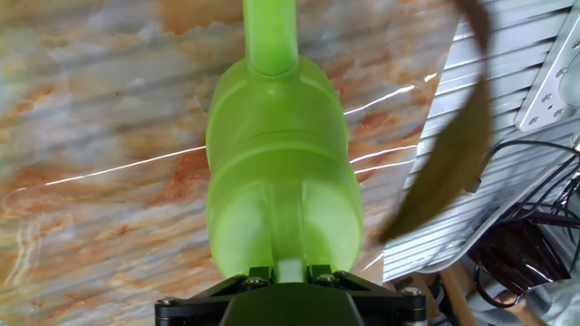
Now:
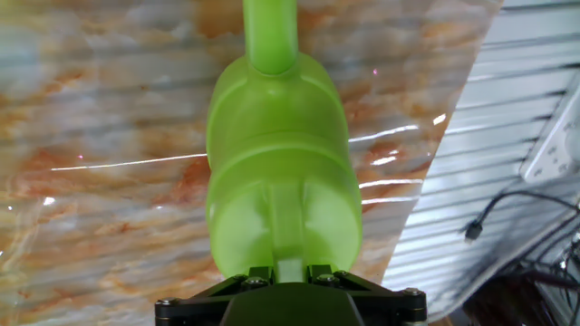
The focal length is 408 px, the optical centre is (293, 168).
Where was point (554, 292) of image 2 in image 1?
[556, 230]
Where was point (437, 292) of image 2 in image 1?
[442, 243]
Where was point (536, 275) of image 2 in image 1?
[538, 217]
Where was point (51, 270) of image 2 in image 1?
[58, 278]
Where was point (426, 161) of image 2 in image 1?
[418, 125]
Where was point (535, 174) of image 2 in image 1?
[530, 122]
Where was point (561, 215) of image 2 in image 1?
[559, 157]
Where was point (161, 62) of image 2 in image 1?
[132, 66]
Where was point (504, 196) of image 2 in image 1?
[500, 147]
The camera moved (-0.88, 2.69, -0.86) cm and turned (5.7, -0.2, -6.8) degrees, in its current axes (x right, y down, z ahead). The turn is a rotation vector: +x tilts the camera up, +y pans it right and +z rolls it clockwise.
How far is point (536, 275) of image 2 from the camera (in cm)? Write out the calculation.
Match in image 1: (538, 217)
Lens distortion: small
Without the rotation = (538, 217) rotated by (-5.7, 0.2, 6.8) degrees = (535, 289)
Shift in y = 289 - 275 = 14 px
Pixels from centre = 289 - 168 = 121 px
Depth = (focal length * move down - pixels from centre * move ahead) / shift = (408 * 2.69 - 121 * (-0.86)) / 14 = (1097.52 - (-104.06)) / 14 = 1201.58 / 14 = 85.8 cm
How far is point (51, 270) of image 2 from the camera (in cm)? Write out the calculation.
Match in image 1: (58, 278)
Lens distortion: small
Without the rotation = (58, 278) rotated by (-5.7, 0.2, 6.8) degrees = (39, 293)
Shift in y = 293 - 270 = 23 px
Pixels from centre = 293 - 168 = 125 px
Depth = (focal length * move down - pixels from centre * move ahead) / shift = (408 * 2.69 - 125 * (-0.86)) / 23 = (1097.52 - (-107.5)) / 23 = 1205.02 / 23 = 52.4 cm
